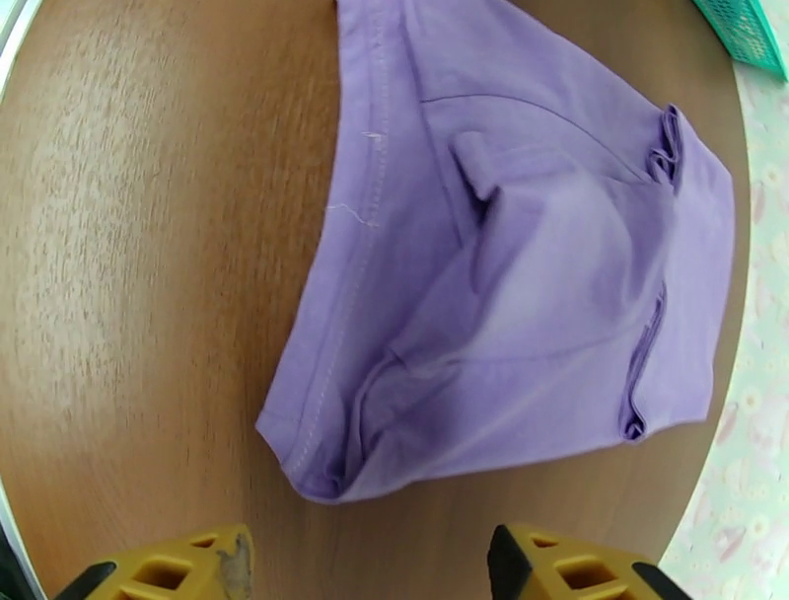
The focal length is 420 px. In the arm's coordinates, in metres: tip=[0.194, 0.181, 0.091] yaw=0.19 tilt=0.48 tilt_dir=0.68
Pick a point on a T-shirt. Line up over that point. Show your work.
T-shirt: pixel (533, 296)
Going straight down, the gripper lands at: (305, 407)
Gap right in the picture ≈ 0.105 m
Gap up in the picture ≈ 0.036 m
Picture right, in the arm's axes = (cos(yaw), sin(yaw)) = (cos(0.19), sin(0.19)) = (0.982, 0.189)
Picture up, in the arm's axes = (-sin(yaw), cos(yaw)) = (-0.189, 0.982)
Move = gap right × picture right + gap up × picture up = 0.105 × (0.982, 0.189) + 0.036 × (-0.189, 0.982) = (0.096, 0.055) m
Goal = tip + move = (0.194, 0.181) + (0.096, 0.055) = (0.290, 0.236) m
Length of the move = √(0.096² + 0.055²) = 0.111 m
Lined up before moving (within 0.02 m)? 0.111 ≥ 0.02, so no
